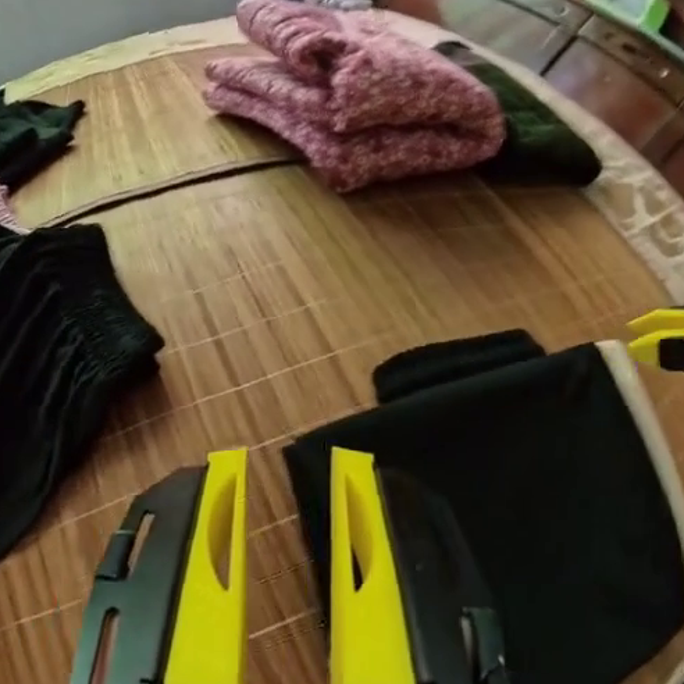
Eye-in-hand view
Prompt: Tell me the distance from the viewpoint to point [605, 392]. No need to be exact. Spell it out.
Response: thirty-one centimetres

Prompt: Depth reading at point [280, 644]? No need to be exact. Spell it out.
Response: twenty-two centimetres

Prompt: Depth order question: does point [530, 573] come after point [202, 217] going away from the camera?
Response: no

